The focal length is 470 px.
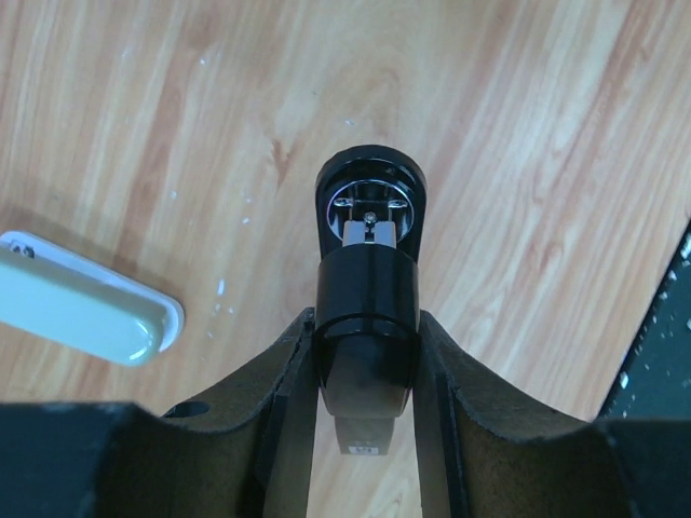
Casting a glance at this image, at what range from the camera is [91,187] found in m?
0.253

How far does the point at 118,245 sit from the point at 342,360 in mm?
186

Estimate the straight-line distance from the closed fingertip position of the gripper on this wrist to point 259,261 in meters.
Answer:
0.114

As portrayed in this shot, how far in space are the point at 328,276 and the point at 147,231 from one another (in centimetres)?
16.4

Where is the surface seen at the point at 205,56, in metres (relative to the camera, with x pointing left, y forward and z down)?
(0.070, 0.239, -0.102)

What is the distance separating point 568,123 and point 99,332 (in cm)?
24.3

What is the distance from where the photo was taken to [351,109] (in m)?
0.234

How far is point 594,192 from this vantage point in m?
0.226

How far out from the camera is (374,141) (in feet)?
0.771

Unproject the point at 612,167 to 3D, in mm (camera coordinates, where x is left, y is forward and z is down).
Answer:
(-133, 224, -45)

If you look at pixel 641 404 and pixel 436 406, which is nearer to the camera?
pixel 436 406

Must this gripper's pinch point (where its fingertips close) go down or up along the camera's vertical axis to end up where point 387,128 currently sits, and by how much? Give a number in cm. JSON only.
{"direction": "up", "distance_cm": 8.4}

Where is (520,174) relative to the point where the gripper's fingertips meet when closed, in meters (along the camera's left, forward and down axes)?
(-0.081, 0.080, -0.061)

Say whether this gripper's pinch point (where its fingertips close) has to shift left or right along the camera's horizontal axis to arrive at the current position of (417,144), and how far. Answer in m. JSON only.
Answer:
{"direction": "right", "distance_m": 0.029}

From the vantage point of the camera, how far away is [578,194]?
0.227 metres

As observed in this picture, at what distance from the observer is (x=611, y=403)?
23.7cm

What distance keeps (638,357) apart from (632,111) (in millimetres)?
124

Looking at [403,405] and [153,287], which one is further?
[153,287]

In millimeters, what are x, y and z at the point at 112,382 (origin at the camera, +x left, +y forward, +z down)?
(129, 266, 69)

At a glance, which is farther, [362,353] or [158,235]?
[158,235]

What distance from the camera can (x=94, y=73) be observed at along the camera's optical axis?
0.246 metres

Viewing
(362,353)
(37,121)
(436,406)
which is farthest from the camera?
(37,121)

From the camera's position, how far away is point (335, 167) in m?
0.146

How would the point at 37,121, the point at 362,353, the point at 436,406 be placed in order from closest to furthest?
the point at 436,406, the point at 362,353, the point at 37,121

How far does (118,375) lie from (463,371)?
0.760ft

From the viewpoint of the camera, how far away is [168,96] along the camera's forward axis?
9.58 inches

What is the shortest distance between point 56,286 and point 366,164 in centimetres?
15.9
